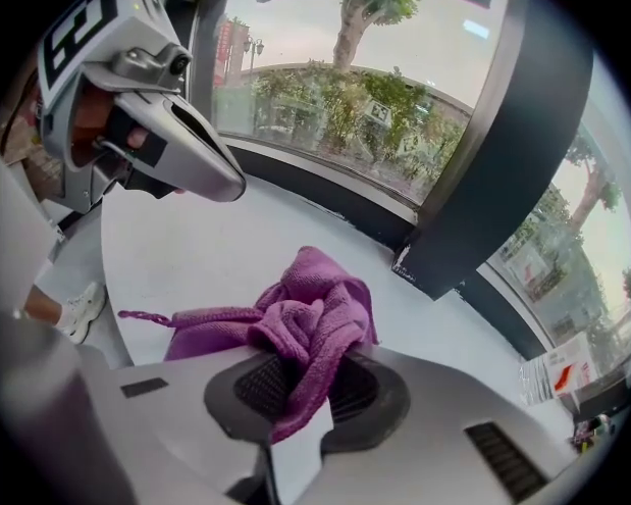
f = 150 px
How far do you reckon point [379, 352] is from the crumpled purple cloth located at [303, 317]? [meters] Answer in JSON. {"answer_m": 0.047}
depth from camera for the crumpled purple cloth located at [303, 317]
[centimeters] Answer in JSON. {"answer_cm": 8.8}
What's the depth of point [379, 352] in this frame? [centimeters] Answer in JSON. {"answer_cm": 6.8}
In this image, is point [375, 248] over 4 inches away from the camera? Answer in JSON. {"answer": true}
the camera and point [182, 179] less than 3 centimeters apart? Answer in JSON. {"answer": false}
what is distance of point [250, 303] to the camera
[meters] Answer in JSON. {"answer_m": 0.124}
